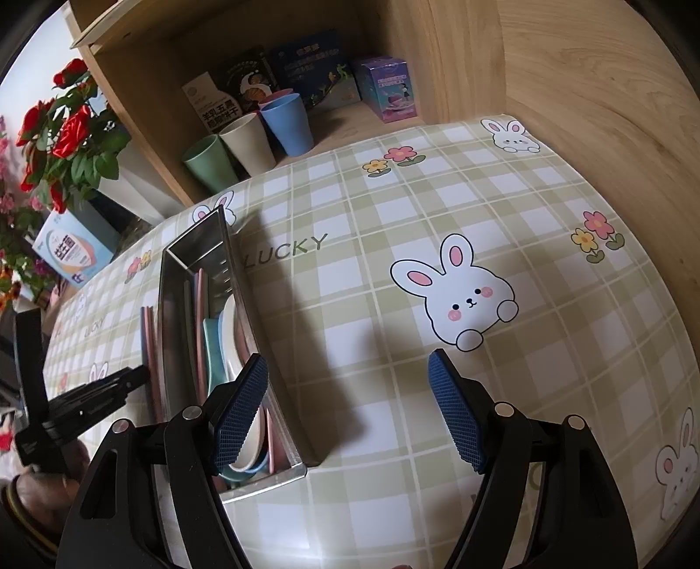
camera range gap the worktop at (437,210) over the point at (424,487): 0.12 meters
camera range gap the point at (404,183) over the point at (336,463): 0.13 meters
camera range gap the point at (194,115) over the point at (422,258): 0.19 meters
